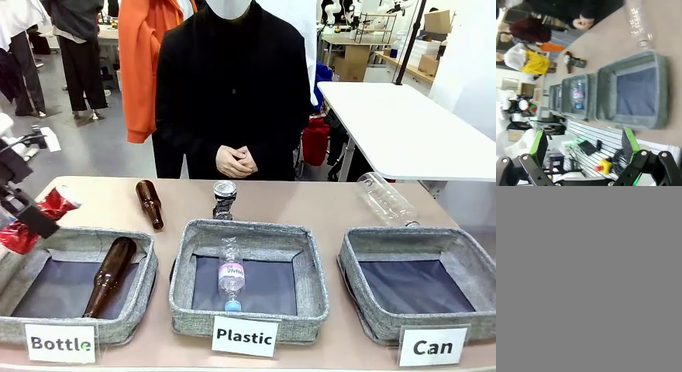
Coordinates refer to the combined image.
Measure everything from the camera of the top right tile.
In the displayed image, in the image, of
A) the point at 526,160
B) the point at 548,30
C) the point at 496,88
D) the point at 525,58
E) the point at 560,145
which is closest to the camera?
the point at 526,160

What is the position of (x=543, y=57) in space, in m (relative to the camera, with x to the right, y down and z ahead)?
(-0.928, -0.742, 2.719)

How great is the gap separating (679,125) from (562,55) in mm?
1133

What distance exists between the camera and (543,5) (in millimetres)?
703

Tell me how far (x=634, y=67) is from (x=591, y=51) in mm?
374

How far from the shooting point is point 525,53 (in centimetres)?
253.2

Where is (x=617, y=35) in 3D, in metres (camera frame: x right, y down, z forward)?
(0.137, -0.270, 0.621)

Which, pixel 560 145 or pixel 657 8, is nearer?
pixel 657 8

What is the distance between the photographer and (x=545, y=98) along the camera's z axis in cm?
345.4

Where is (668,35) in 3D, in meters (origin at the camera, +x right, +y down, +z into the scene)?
(0.266, -0.191, 0.391)

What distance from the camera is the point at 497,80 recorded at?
16.742ft

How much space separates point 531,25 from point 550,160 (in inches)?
90.40

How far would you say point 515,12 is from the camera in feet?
16.81

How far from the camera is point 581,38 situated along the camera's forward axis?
3.122 ft

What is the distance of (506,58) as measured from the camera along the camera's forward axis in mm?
2246

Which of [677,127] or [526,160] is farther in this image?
[677,127]

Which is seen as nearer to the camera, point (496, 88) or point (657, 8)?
point (657, 8)

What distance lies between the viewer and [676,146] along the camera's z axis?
335 mm

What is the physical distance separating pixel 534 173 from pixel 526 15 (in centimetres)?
707.1

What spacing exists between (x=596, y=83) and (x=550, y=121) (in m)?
2.32

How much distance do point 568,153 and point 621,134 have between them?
0.59 meters

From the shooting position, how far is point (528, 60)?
2.52m

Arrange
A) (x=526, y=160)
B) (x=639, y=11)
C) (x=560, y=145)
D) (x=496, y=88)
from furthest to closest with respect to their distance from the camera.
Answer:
(x=496, y=88)
(x=560, y=145)
(x=639, y=11)
(x=526, y=160)
